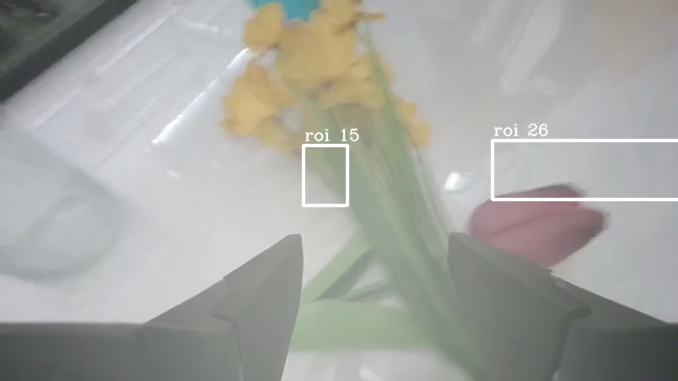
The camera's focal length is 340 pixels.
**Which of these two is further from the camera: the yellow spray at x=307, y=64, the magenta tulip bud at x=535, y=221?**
Looks like the yellow spray.

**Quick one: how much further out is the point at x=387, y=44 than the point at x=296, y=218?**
By about 6.2 cm.

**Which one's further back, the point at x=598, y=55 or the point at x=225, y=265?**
Probably the point at x=598, y=55.

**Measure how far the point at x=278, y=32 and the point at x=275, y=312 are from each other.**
Straight line: 15.2 cm.

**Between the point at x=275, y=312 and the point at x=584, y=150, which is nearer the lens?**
The nearer one is the point at x=275, y=312.

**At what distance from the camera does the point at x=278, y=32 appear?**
I'd estimate 17.9 cm.

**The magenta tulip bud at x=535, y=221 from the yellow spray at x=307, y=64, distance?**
Around 11.8 cm.

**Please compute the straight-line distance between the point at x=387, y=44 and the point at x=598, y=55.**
roughly 13.0 cm

